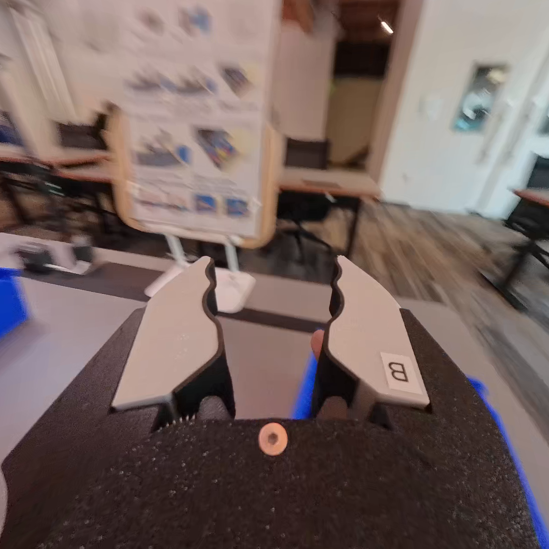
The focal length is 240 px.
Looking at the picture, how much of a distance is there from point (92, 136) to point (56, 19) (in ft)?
10.92

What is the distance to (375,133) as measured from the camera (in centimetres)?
492.7

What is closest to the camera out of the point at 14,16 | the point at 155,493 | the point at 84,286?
the point at 155,493

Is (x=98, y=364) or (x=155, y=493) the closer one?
(x=155, y=493)

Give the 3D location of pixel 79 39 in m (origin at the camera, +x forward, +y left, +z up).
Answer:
(3.990, 3.238, 3.903)

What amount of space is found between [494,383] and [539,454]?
4.37 inches

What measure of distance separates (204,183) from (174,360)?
1.516ft

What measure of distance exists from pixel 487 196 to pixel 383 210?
5.648ft

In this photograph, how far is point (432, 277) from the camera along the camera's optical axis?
2157 mm

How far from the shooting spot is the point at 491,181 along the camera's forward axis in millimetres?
3806

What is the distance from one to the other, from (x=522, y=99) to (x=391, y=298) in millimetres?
5262

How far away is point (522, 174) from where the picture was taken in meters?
3.69

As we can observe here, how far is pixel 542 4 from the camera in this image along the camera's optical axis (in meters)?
2.83

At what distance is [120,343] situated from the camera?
0.08 meters

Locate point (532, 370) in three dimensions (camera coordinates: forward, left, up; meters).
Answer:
(1.310, -1.425, -0.531)

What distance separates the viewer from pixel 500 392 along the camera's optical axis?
1.315 feet

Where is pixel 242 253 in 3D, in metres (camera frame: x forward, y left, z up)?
(2.352, 0.310, 0.210)

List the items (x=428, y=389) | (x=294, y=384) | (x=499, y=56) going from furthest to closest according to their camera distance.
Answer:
(x=499, y=56) → (x=294, y=384) → (x=428, y=389)

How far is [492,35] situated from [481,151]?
54.73 inches

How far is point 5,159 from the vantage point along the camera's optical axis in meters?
1.87

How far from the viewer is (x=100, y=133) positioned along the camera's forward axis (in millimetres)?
2718

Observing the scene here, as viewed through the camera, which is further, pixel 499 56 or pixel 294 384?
pixel 499 56

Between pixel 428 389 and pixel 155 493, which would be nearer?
pixel 155 493
